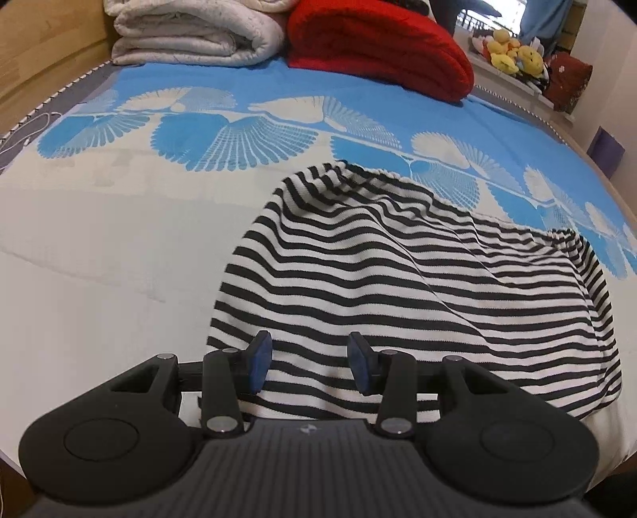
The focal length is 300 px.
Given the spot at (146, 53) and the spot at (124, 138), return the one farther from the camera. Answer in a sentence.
It would be the spot at (146, 53).
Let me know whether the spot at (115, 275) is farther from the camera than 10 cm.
Yes
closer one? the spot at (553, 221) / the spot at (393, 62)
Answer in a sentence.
Pretty sure it's the spot at (553, 221).
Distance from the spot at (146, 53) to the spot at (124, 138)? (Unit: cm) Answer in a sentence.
They're about 50.9 cm apart.
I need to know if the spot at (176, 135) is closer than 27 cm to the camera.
No
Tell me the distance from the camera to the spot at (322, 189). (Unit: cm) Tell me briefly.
Approximately 26.6 cm.
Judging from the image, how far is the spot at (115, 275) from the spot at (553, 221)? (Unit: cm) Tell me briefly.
Roughly 71.1 cm in a straight line.
